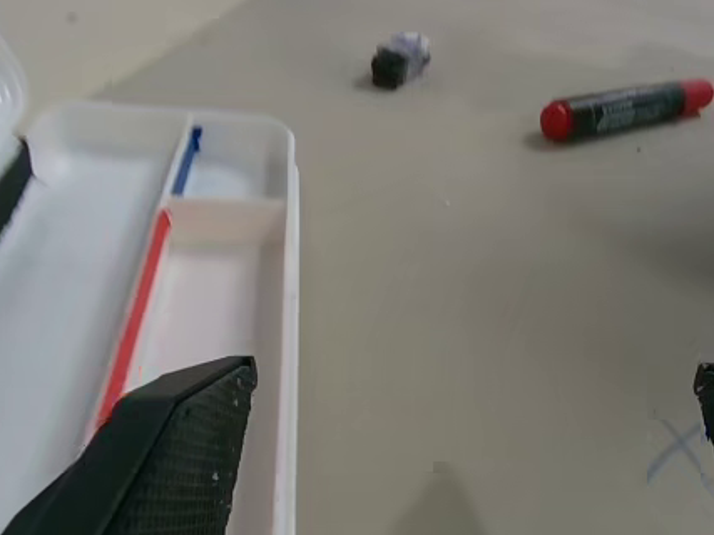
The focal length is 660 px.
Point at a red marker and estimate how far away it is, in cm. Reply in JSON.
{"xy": [609, 112], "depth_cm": 31.0}
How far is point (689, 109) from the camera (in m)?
0.350
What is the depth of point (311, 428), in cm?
15.4
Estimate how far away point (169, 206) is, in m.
0.203
